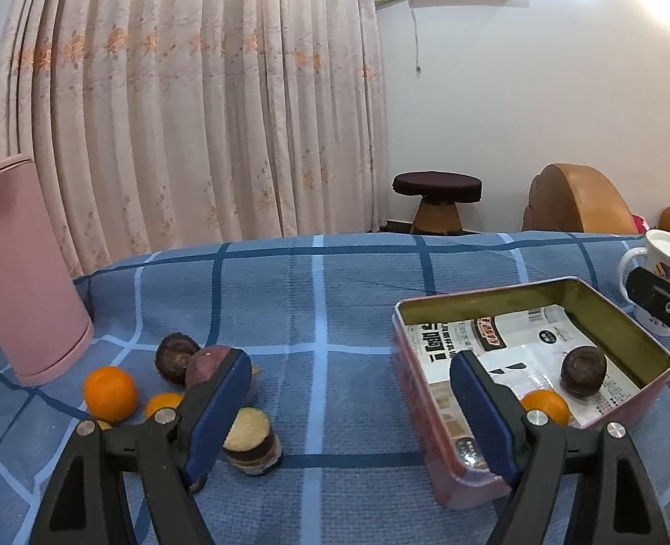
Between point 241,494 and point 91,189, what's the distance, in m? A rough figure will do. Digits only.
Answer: 0.94
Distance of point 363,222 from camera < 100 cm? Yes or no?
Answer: no
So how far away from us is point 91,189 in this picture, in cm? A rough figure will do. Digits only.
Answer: 68
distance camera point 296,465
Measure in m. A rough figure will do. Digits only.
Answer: 0.16
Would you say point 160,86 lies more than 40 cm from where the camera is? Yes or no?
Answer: yes
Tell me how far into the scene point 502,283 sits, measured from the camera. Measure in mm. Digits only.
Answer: 273
